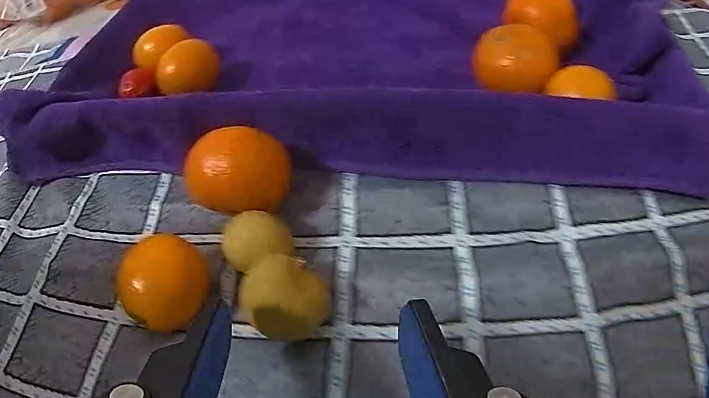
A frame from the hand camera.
the smaller orange @ 163,281 is the destination; in depth from the camera, the small red fruit @ 137,84 goes closer
The purple towel @ 379,23 is placed, relative to the small red fruit @ 137,84, to the right in this shot.
If the robot picked up the small red fruit @ 137,84, it would carry it to the grey checked cloth @ 453,283 by moving it to the right in the frame.
The purple towel @ 379,23 is placed, relative to the large orange @ 239,168, to the right in this shot.
